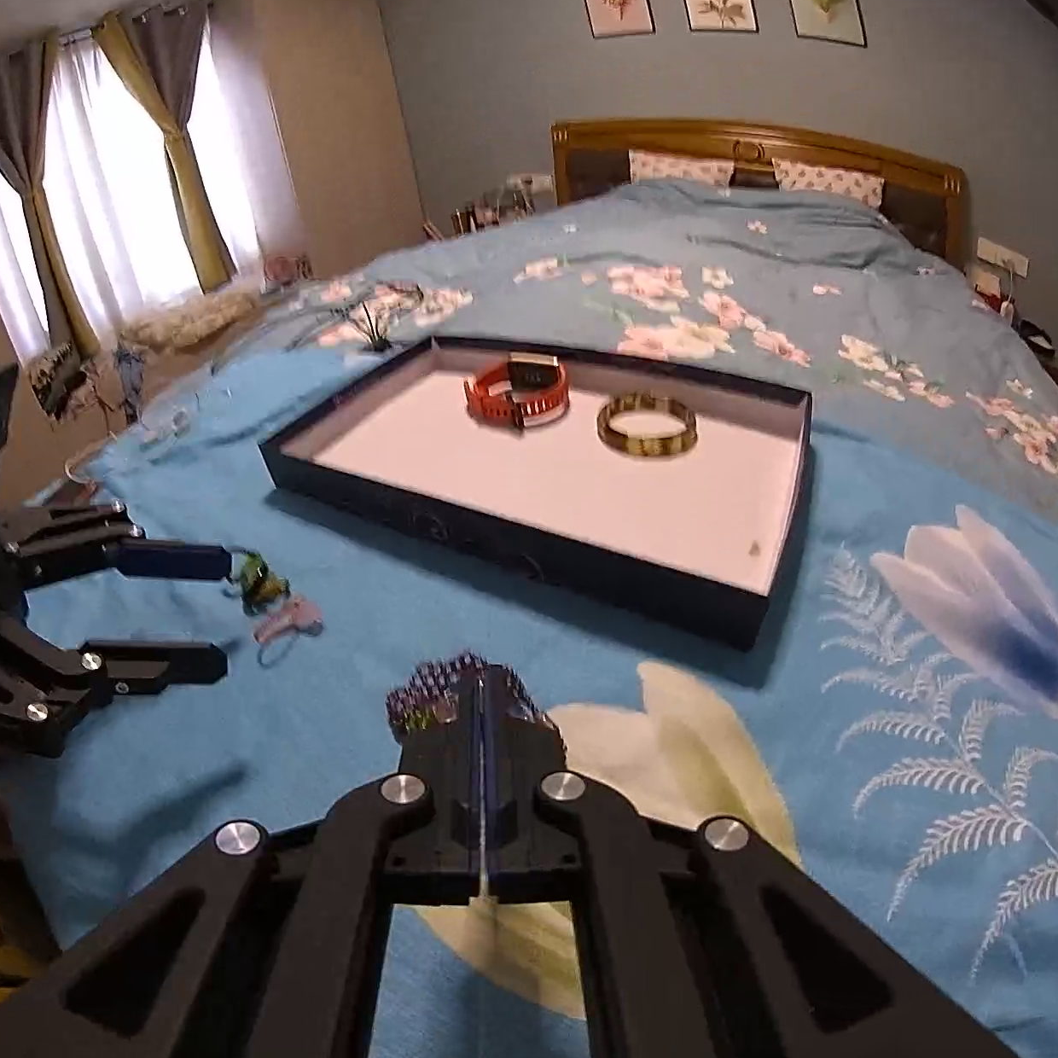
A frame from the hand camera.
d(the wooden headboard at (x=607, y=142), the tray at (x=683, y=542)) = 2.349 m
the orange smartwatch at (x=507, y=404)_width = 0.067 m
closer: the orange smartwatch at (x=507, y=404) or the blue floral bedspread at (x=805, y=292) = the orange smartwatch
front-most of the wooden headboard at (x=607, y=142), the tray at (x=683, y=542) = the tray
